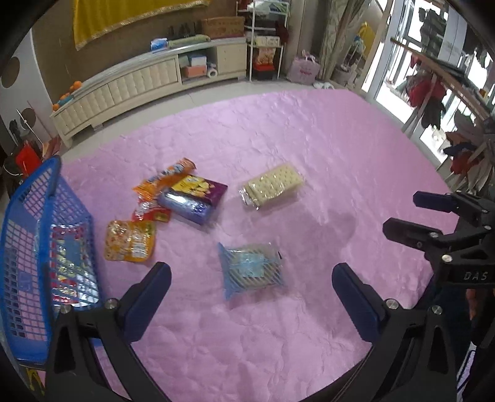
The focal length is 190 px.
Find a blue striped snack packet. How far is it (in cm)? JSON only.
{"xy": [247, 266], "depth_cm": 21.0}
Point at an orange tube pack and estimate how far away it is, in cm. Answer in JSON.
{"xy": [169, 178], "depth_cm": 26.0}
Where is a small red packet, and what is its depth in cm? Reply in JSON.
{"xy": [152, 213], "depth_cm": 25.1}
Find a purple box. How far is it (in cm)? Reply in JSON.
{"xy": [196, 195], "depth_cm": 25.2}
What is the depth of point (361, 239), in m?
0.252
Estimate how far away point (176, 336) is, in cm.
17.6
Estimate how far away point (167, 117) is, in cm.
39.2
